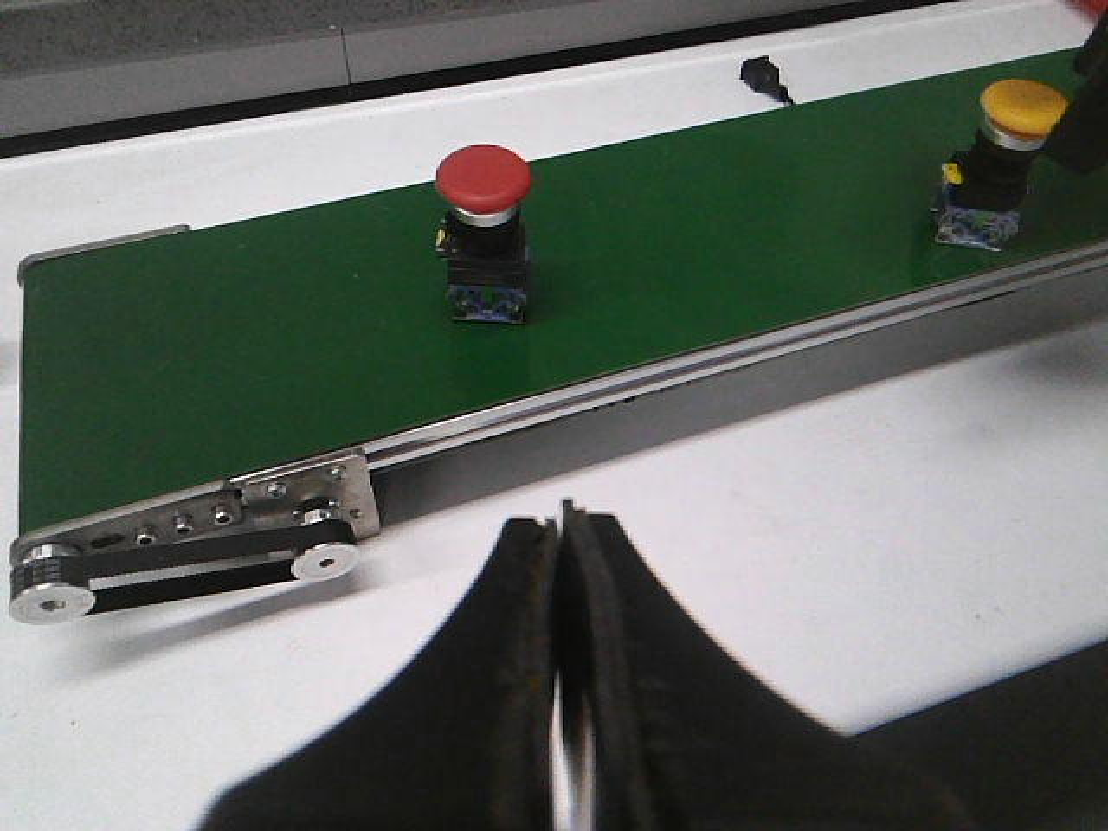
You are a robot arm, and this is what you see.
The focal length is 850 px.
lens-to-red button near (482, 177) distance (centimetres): 33.1
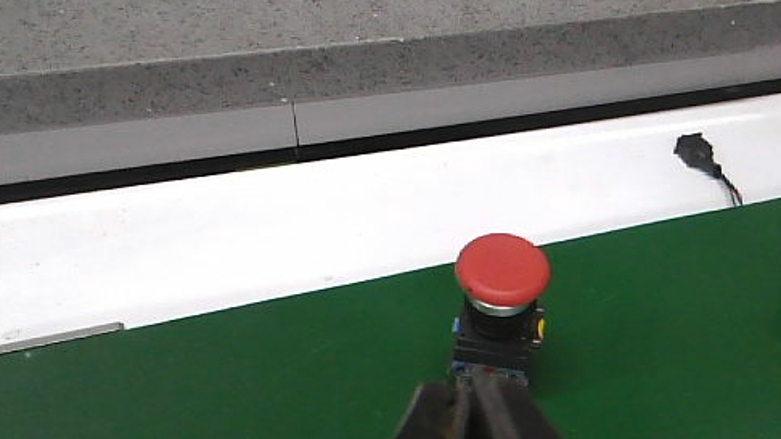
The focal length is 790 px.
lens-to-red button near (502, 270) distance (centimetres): 31.3
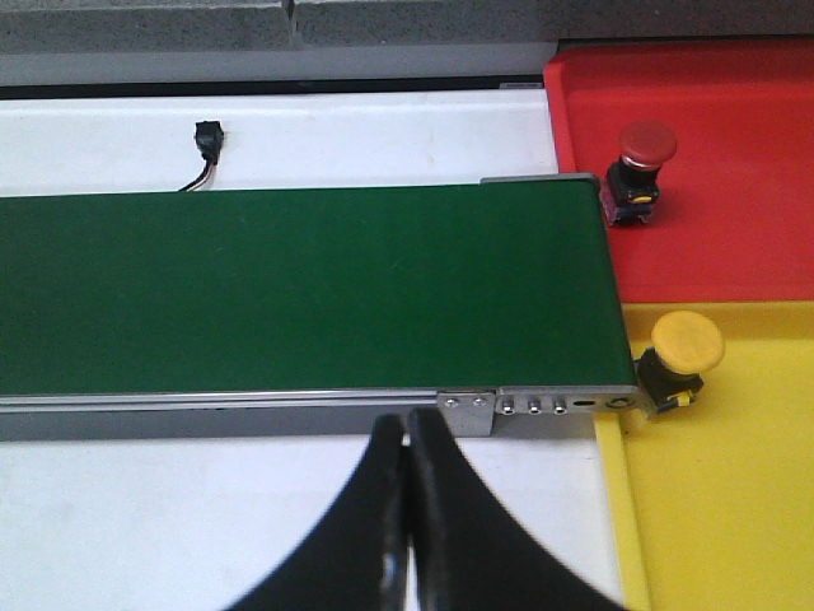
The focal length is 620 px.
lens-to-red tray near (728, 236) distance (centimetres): 47.1
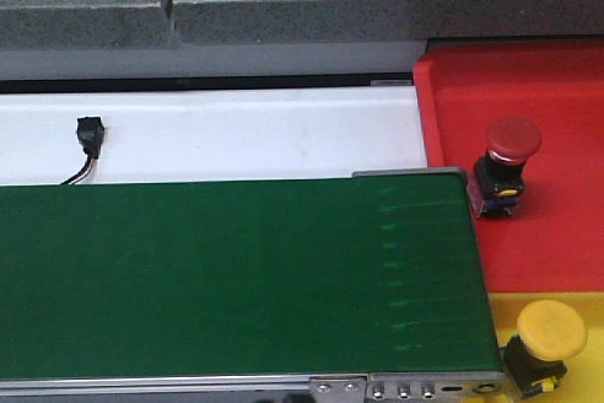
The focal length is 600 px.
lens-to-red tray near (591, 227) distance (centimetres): 47.1
